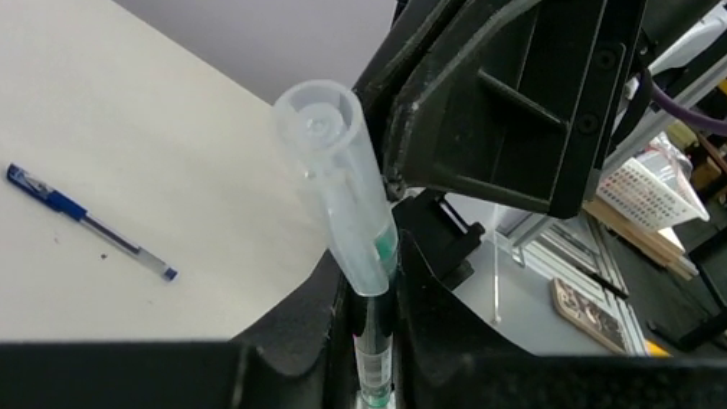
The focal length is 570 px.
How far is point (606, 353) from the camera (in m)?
0.82
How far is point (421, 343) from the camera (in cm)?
7.8
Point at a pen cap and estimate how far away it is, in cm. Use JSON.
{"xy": [318, 117], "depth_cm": 8.6}
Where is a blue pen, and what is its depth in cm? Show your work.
Pixel: (56, 200)
Opposite edges: (7, 170), (176, 275)
Size in the image = √((176 − 7)² + (275 − 170)²) = 199 px
Actual size ≈ 14.8 cm
Depth = focal length × actual size / size in the image = 570 × 14.8 / 199 = 42.4 cm
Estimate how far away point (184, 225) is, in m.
0.50
